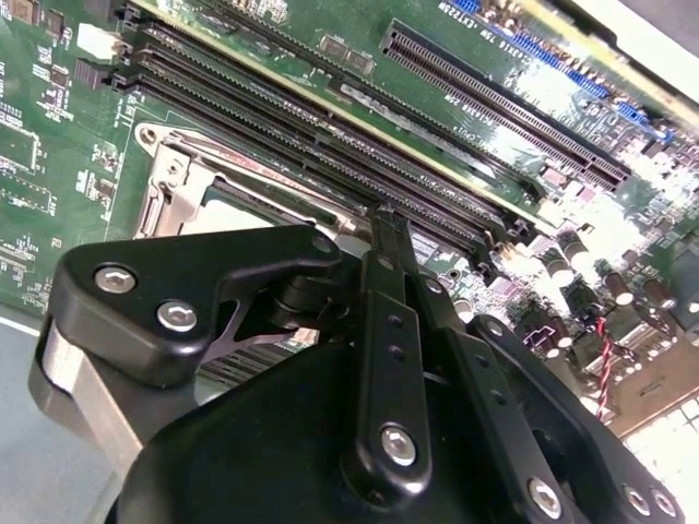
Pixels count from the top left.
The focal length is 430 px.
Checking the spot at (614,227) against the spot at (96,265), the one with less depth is the spot at (96,265).
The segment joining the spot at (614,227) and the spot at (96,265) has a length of 6.5 in.
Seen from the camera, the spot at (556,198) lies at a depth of 6.0 in.
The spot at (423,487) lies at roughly 2.4 in from the camera.
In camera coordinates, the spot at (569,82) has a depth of 5.2 in.
